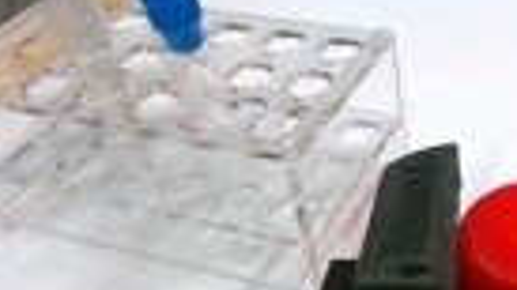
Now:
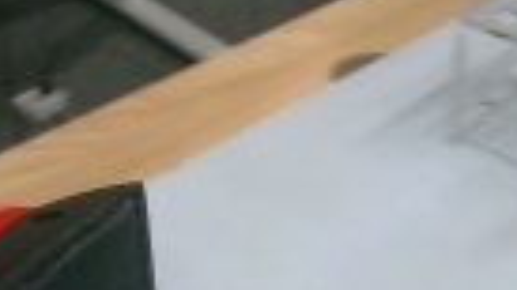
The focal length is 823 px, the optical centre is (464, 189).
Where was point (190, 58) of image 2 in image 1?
out of view
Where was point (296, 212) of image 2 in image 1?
out of view
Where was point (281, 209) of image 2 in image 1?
out of view
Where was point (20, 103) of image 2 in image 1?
out of view
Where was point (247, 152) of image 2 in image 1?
out of view
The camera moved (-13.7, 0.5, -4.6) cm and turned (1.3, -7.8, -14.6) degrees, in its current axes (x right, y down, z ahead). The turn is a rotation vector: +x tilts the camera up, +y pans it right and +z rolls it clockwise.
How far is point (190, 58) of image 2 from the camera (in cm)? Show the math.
Same point in image 1: out of view, so can't triangulate
Depth: about 163.7 cm
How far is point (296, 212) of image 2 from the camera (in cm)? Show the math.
Same point in image 1: out of view, so can't triangulate
Depth: about 36.6 cm
